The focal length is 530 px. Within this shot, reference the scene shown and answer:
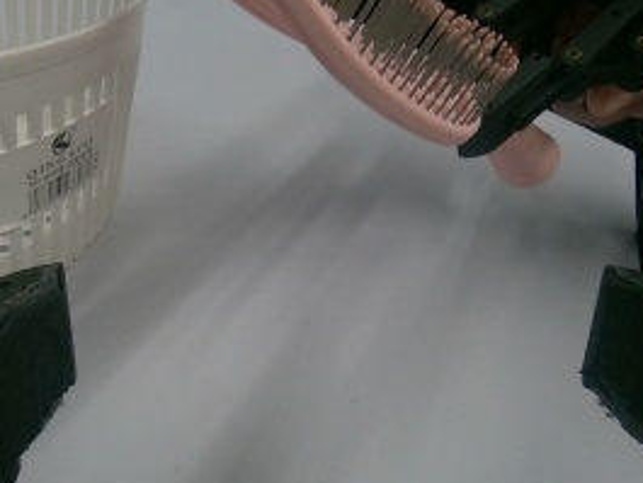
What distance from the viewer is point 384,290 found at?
0.852 ft

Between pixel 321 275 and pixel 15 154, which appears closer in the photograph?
pixel 15 154

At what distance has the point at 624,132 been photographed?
1.620 feet

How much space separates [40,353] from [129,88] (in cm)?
13.6

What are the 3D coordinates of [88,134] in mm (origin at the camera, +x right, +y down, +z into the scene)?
(-75, -34, 164)

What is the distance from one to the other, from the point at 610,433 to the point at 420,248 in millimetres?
121

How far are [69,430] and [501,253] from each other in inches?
9.64

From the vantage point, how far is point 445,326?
0.256 metres

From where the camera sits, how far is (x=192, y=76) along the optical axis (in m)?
0.344

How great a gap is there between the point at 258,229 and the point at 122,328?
0.290 feet

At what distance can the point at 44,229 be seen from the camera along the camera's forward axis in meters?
0.172

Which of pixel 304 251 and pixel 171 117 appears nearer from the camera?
pixel 304 251

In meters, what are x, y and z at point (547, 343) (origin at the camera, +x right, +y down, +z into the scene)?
(0.113, 0.051, 0.272)

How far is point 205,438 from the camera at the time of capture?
0.579 feet

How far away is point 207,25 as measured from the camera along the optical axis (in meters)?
0.403

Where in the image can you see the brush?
(374, 30)

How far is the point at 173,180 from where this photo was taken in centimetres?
26.5

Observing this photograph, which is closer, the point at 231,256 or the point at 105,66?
the point at 105,66
